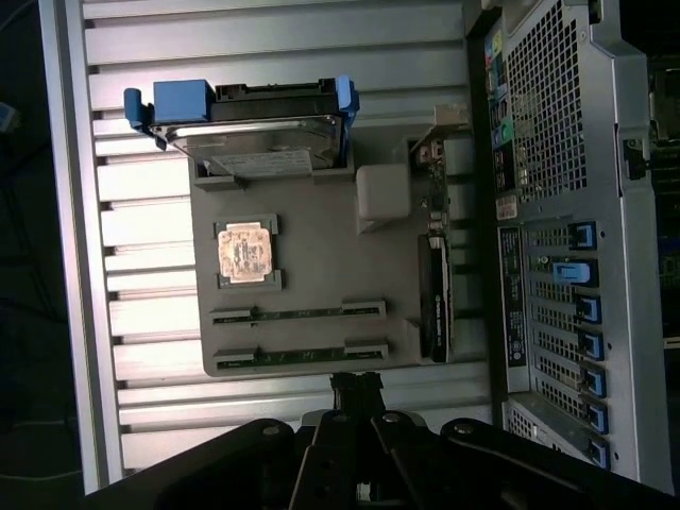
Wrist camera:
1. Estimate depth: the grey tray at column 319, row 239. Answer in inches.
14.2 in.
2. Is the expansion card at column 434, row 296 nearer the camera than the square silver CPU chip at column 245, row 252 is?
Yes.
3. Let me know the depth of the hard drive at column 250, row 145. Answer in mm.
243 mm.
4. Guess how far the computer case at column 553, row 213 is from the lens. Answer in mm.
264 mm.
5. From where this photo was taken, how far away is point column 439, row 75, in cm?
36.7 cm.
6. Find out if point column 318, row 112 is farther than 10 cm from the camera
Yes.
